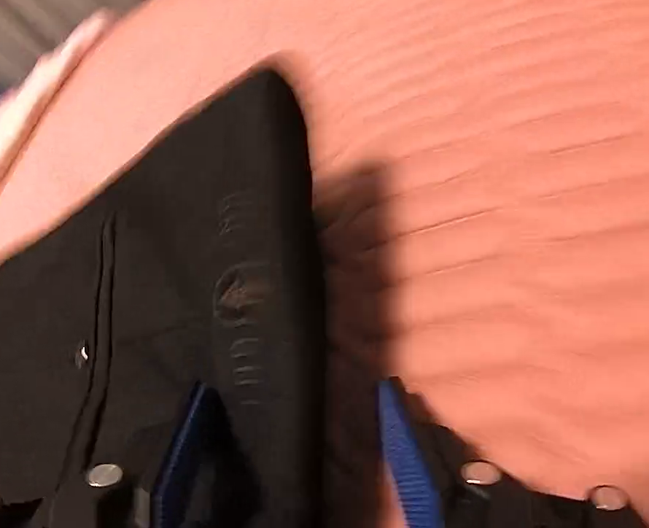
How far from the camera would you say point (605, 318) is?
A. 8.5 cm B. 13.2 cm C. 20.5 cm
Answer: B
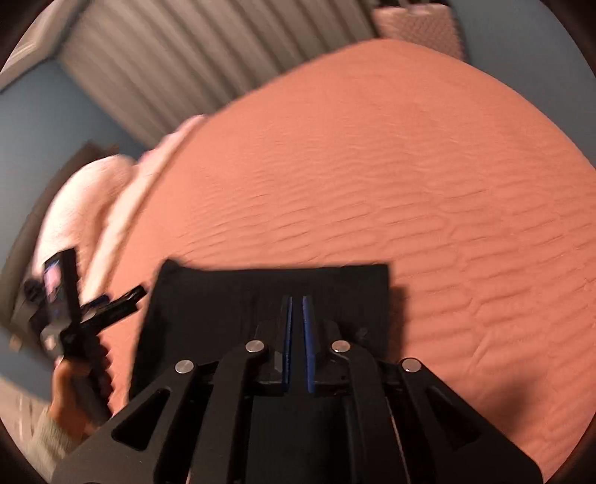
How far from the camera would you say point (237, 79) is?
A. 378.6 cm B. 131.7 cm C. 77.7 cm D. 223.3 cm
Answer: B
